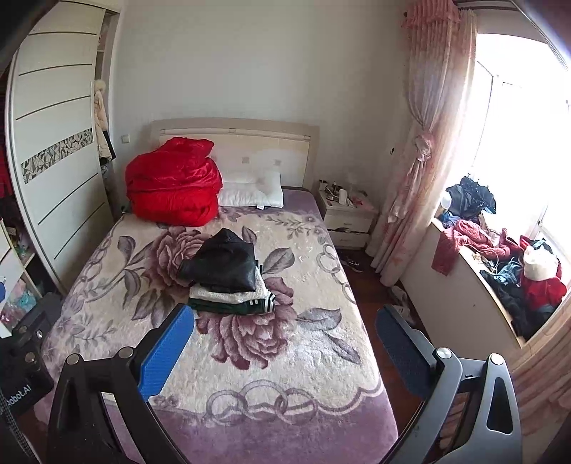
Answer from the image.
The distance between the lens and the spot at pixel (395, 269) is 177.0 cm.
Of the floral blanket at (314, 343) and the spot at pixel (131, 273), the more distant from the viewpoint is the spot at pixel (131, 273).
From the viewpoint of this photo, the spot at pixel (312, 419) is 62.4 cm away.
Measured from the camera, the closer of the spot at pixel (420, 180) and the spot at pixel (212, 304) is the spot at pixel (212, 304).
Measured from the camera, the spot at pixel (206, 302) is 95.6 cm away.
